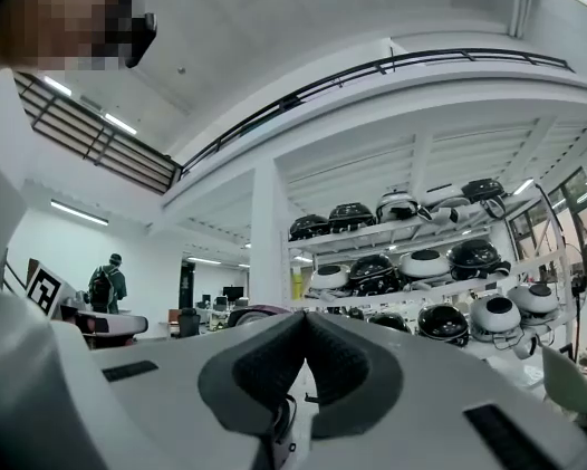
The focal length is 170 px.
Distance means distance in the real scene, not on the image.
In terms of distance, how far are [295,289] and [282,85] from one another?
382.0cm

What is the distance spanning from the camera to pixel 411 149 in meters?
1.59

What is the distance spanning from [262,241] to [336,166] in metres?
1.39

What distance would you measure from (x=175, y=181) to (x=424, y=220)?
13.523ft

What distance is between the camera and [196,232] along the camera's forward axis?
11.156 ft

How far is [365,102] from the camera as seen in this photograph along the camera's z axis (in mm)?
1129

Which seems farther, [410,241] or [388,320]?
[410,241]

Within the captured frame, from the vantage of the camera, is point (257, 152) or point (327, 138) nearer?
point (327, 138)

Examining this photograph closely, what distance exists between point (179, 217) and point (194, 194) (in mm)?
802

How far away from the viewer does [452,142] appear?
1.37 metres

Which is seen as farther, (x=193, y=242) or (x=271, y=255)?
(x=193, y=242)

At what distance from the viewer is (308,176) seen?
2.18 meters

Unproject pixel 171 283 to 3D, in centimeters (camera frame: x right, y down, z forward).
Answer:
(-316.4, 123.5, 381.2)

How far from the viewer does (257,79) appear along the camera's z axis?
2.67 metres

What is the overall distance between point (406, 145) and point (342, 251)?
1446 mm

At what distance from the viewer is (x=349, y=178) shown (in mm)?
2207

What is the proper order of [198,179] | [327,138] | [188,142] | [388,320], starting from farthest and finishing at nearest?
1. [188,142]
2. [198,179]
3. [327,138]
4. [388,320]

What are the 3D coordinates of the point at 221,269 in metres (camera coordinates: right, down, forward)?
(-2.919, 1.399, 6.551)

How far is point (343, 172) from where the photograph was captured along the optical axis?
2.08 meters

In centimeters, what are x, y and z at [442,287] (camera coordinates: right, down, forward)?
(81.4, 29.5, 71.2)

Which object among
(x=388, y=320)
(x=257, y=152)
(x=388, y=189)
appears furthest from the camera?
(x=388, y=189)

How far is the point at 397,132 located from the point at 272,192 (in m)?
1.19

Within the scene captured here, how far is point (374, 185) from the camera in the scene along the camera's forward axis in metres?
2.37
